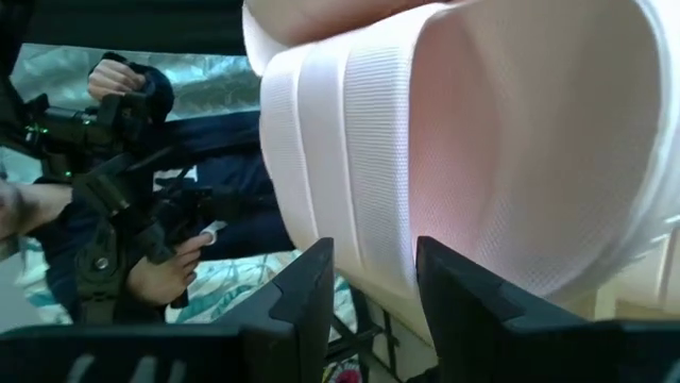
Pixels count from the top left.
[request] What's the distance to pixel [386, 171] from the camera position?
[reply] It's about 10.9 cm away.
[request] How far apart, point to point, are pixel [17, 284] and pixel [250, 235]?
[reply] The distance is about 144.5 cm.
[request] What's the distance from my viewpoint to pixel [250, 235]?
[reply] Estimated at 64.3 cm.
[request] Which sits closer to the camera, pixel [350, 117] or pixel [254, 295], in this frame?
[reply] I'd say pixel [254, 295].
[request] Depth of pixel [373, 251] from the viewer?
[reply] 12.1 cm from the camera.
